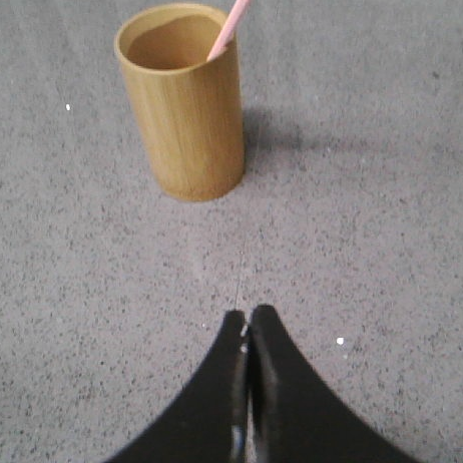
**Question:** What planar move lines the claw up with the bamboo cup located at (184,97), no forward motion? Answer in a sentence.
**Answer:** To line the gripper up with the bamboo cup located at (184,97), it should move 1.6in left and 1.2in up.

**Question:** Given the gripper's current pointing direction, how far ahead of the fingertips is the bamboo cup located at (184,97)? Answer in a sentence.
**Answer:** The bamboo cup located at (184,97) lies ahead of the gripper tips, along the gripper axis, by 8.6in.

